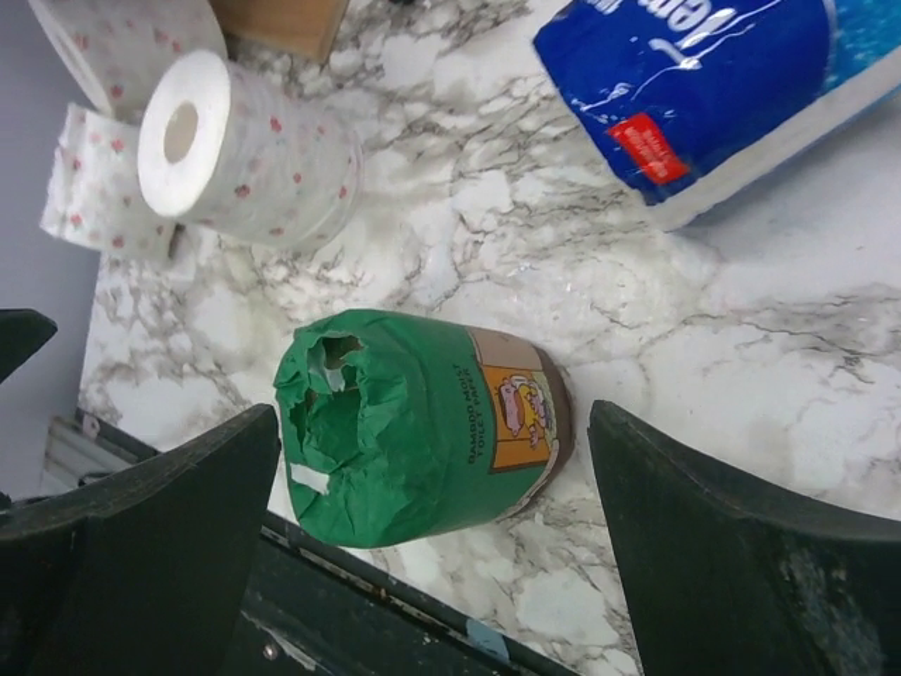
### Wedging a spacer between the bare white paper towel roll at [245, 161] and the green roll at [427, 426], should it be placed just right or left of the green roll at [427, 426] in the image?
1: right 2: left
2: left

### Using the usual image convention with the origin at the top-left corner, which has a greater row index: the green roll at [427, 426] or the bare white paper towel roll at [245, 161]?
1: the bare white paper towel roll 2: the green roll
2: the green roll

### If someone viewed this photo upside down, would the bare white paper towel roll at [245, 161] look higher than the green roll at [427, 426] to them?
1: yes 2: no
2: no

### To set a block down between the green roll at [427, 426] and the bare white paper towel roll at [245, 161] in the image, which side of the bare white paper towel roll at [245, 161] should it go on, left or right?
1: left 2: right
2: right

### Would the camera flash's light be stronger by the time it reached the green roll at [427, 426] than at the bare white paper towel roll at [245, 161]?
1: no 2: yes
2: yes

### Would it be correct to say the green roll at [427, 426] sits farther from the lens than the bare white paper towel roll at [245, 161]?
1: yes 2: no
2: no

